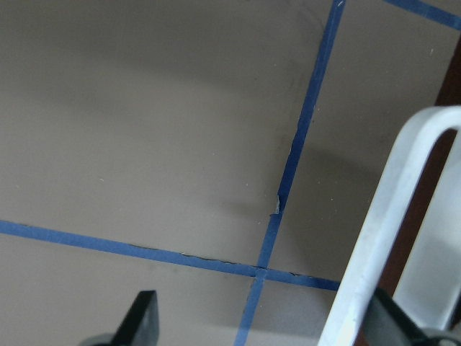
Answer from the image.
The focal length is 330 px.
The photo places the handle at x=389, y=216 at a depth of 5.6 in.
The off-center distance of the handle at x=389, y=216 from the gripper centerline is 2.2 in to the right.
